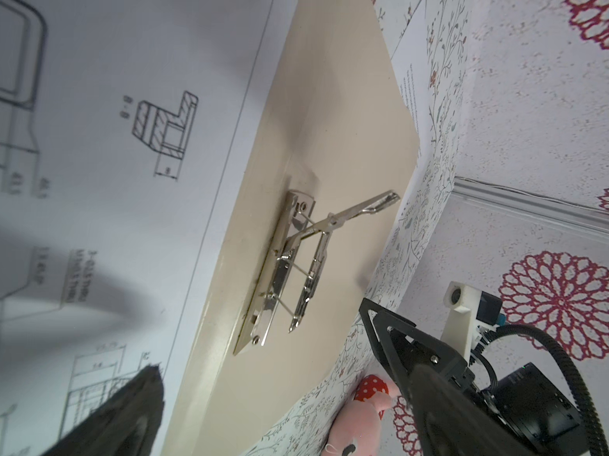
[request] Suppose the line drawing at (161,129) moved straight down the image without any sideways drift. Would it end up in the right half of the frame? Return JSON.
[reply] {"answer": "no"}
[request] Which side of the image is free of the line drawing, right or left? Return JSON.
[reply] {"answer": "right"}
